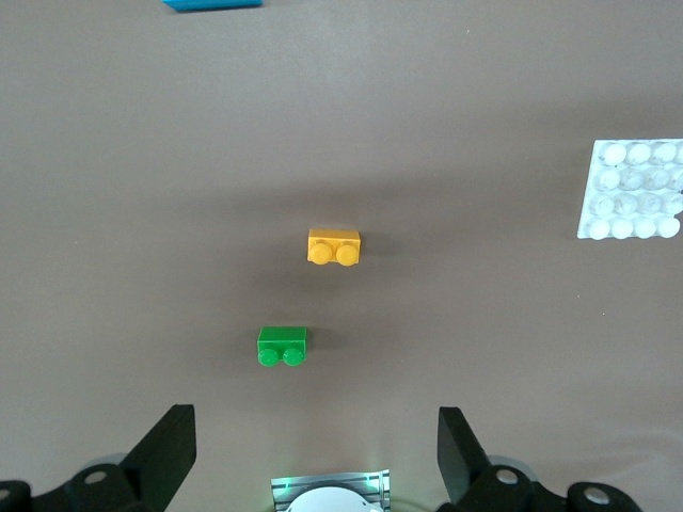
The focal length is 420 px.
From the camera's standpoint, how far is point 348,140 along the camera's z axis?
1.621 feet

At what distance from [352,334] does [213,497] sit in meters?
0.381

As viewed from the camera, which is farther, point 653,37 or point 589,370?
point 589,370

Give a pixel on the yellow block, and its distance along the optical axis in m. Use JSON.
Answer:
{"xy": [334, 246], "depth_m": 0.497}

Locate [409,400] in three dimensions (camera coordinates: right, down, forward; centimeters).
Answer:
(9.9, 21.5, 63.3)

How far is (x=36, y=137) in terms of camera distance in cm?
47.3

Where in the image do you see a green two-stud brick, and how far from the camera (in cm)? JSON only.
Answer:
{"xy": [283, 346], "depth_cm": 54.3}

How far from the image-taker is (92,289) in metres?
0.541

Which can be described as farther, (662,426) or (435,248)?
(662,426)

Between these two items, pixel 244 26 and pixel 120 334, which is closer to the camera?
pixel 244 26

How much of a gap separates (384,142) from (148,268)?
0.341 meters

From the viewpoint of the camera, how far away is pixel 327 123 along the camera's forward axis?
486 millimetres

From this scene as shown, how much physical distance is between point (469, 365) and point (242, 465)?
39.3 centimetres

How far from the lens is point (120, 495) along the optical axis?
0.320ft

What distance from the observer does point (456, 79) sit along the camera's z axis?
1.566ft

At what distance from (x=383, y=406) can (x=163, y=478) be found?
1.788ft

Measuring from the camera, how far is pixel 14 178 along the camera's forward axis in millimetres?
487

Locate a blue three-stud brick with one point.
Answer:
(210,3)

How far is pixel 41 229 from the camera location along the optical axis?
510 mm

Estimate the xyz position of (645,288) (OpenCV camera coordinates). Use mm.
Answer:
(431, 40, 589)
